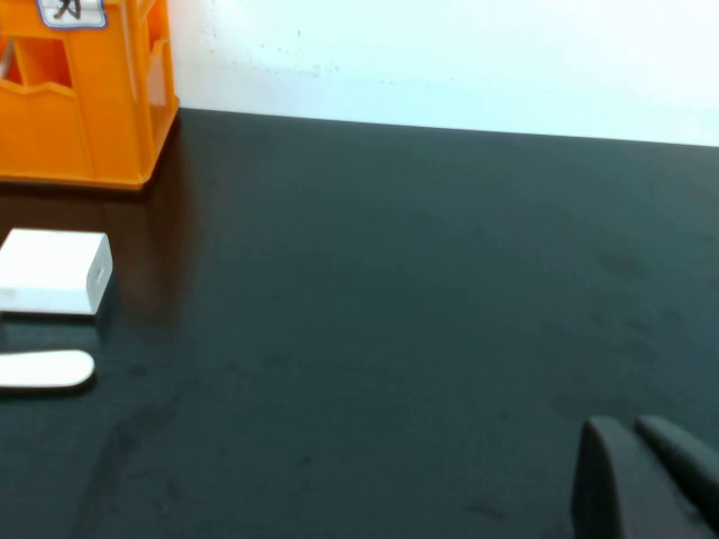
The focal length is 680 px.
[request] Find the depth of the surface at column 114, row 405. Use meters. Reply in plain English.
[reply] The surface at column 114, row 405 lies at roughly 0.345 meters from the camera.
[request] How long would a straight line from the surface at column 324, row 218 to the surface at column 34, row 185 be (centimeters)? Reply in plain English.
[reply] The actual distance between the surface at column 324, row 218 and the surface at column 34, row 185 is close to 20.2 centimeters.
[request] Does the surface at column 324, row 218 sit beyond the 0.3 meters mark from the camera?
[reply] Yes
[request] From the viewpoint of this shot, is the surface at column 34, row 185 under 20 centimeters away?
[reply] No
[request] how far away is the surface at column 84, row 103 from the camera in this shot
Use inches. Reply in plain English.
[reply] From the viewpoint of this photo, the surface at column 84, row 103 is 17.4 inches away.
